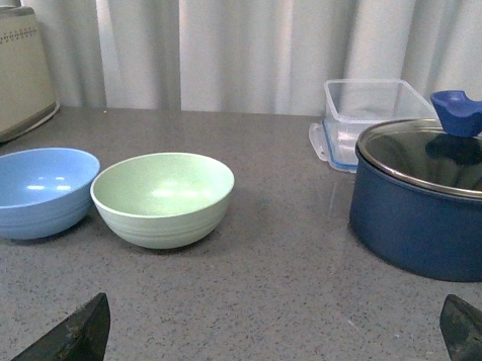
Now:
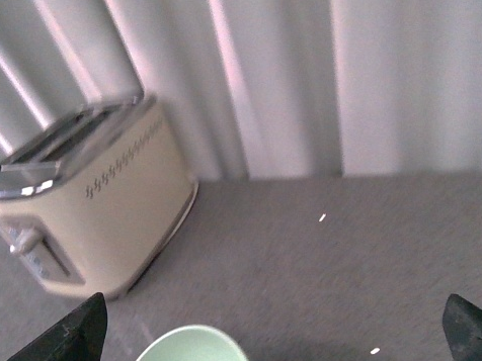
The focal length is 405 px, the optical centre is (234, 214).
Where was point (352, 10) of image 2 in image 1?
out of view
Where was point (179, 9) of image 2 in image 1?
out of view
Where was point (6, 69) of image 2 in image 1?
out of view
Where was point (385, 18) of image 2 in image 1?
out of view
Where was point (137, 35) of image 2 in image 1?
out of view
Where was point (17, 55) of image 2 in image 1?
out of view
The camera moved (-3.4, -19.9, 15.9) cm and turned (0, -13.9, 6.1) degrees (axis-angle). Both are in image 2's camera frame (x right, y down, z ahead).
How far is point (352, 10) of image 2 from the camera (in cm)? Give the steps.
Match in image 1: out of view, so can't triangulate
Depth by eye ≈ 45.3 cm
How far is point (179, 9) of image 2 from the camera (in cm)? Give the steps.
Match in image 1: out of view, so can't triangulate
Depth by eye ≈ 51.6 cm
